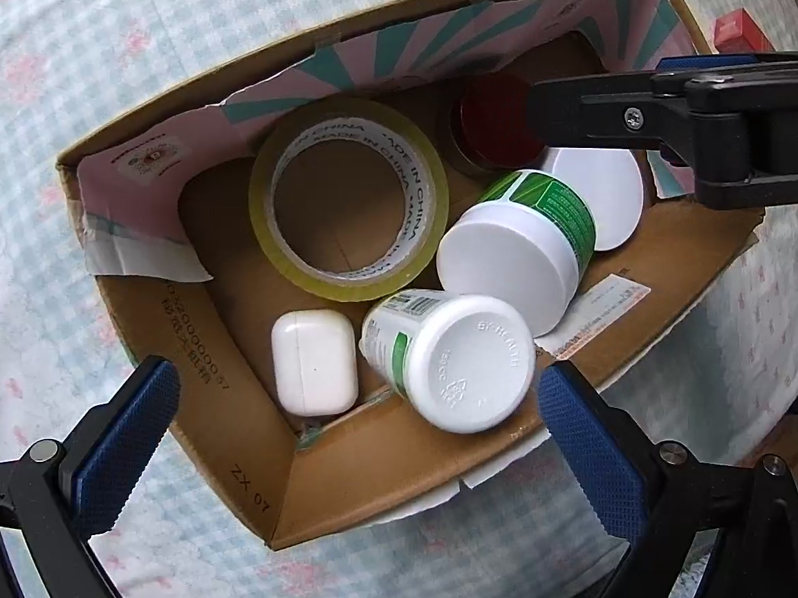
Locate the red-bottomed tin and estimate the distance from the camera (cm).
(496, 129), 20.6 cm
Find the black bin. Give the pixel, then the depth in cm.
black bin not visible
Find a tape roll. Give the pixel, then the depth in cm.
(350, 198), 23.3 cm
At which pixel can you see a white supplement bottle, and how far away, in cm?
(447, 361), 13.4 cm
